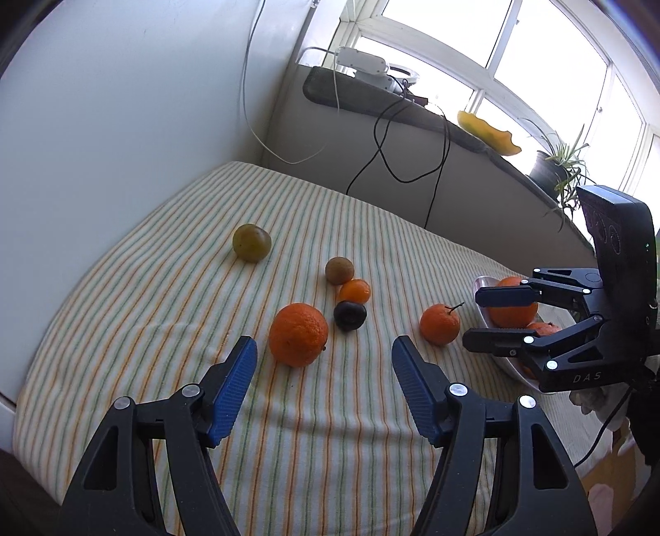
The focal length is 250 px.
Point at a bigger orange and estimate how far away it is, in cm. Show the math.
Position in the image: (299, 330)
Edge pixels: (287, 364), (308, 305)
Apparent size = sqrt((308 - 287)^2 + (364 - 305)^2) = 63 px
Physical size ≈ 3.8 cm
Depth = focal length * physical size / apparent size = 250 * 3.8 / 63 = 15.1 cm
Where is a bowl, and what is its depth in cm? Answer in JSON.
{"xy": [510, 365], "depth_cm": 16.9}
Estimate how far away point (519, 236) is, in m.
0.552
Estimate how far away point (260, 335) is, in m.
0.163
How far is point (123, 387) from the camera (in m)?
0.100
